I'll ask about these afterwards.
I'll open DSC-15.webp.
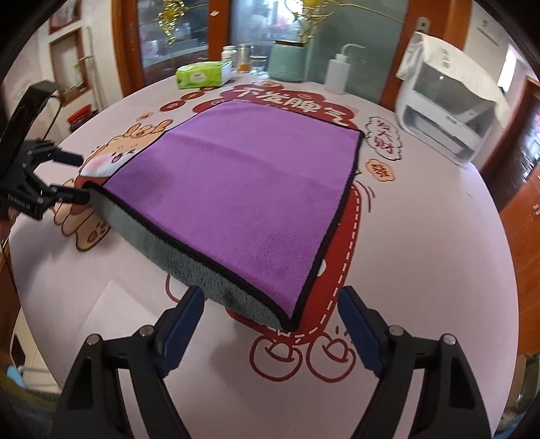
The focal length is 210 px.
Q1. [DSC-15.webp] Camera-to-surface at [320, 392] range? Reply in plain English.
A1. The surface at [320, 392] is at a depth of 11.9 centimeters.

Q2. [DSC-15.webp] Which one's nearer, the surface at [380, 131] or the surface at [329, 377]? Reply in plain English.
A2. Comparing how far the surface at [380, 131] and the surface at [329, 377] are from the camera, the nearer is the surface at [329, 377].

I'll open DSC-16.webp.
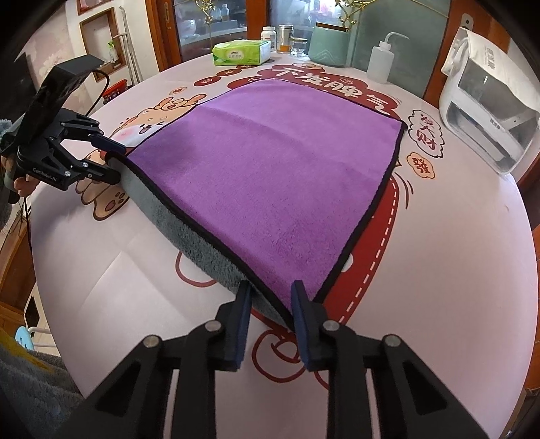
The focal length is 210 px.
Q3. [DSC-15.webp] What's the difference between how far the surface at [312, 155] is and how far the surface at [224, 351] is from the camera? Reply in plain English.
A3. The front-to-back separation from the surface at [224, 351] back to the surface at [312, 155] is 13.1 centimeters.

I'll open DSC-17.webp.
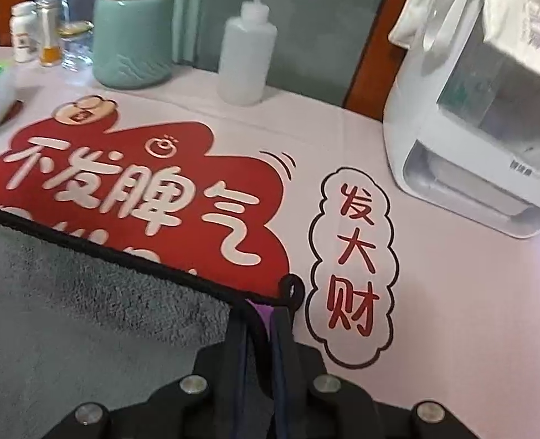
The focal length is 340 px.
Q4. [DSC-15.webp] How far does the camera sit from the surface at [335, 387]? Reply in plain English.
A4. Relative to the camera, the surface at [335, 387] sits at a depth of 12.1 centimeters.

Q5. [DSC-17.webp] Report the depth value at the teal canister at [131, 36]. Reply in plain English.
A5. From the lens, the teal canister at [131, 36] is about 33.5 centimeters away.

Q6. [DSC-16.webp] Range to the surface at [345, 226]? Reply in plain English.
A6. The surface at [345, 226] lies at roughly 16.7 centimeters from the camera.

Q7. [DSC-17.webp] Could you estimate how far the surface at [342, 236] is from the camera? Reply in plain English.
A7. From where the picture was taken, the surface at [342, 236] is about 30.2 centimeters away.

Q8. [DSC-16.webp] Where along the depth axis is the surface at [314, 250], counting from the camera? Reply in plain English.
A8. The surface at [314, 250] sits 15.7 centimeters from the camera.

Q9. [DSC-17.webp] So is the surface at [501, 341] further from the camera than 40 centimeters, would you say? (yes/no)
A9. no

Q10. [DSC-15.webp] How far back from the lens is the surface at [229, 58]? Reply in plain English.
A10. Measured from the camera, the surface at [229, 58] is 51.6 centimeters away.

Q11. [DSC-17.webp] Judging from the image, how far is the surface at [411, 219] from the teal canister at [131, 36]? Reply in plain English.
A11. The straight-line distance between the surface at [411, 219] and the teal canister at [131, 36] is 38.1 centimeters.

